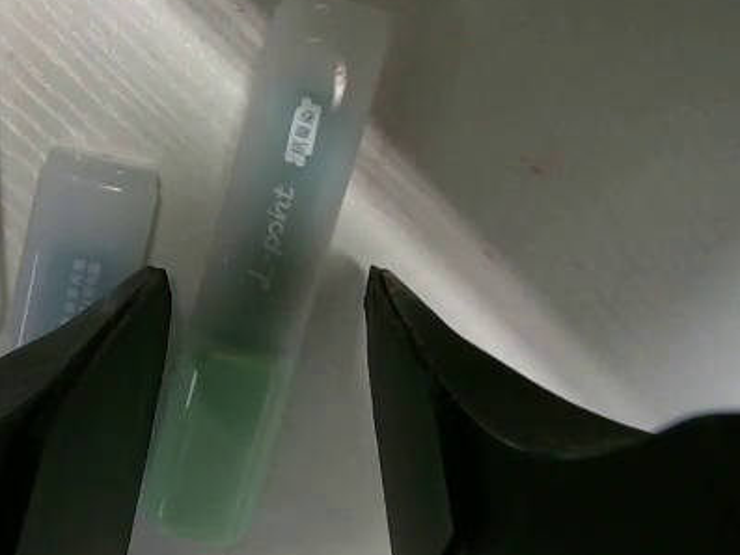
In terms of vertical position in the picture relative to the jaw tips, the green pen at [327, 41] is further up.
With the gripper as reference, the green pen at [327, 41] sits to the right.
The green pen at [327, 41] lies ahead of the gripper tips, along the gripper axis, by 39 mm.
